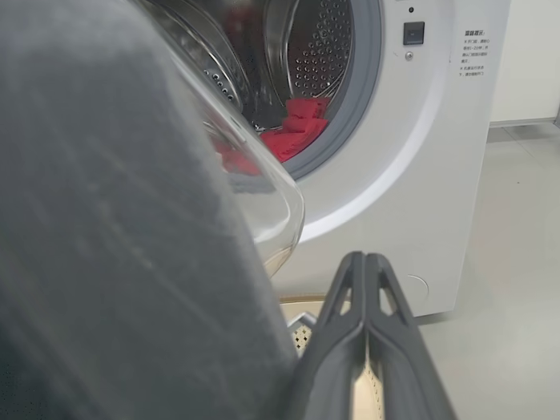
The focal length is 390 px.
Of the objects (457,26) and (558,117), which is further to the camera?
(558,117)

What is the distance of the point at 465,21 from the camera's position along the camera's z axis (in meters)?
0.34

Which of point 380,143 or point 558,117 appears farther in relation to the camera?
point 558,117

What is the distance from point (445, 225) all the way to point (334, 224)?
0.492ft

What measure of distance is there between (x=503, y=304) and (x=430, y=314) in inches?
5.30

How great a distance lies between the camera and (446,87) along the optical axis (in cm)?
38.1

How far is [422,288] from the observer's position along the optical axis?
552 millimetres

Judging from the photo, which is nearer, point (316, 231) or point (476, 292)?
point (316, 231)

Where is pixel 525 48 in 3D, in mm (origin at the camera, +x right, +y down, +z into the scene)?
(623, -419, 912)

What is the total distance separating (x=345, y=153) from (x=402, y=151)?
65 millimetres

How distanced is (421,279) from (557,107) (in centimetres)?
85.2

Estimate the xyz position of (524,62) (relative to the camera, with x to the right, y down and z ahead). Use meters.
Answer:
(0.635, -0.392, 0.932)

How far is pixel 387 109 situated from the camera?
0.41 meters

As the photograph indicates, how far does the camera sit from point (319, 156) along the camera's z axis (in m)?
0.44

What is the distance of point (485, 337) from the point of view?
577mm

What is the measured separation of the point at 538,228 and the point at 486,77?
0.56m

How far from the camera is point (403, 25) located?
0.37 metres

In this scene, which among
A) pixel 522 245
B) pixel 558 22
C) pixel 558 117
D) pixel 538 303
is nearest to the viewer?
pixel 538 303

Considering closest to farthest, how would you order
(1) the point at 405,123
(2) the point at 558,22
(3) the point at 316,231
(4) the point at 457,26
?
(4) the point at 457,26
(1) the point at 405,123
(3) the point at 316,231
(2) the point at 558,22

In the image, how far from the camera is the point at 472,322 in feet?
1.99

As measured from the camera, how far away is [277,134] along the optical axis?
476 mm

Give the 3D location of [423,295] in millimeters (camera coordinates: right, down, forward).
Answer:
(216, 131, 561)

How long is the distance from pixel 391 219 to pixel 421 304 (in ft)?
0.61
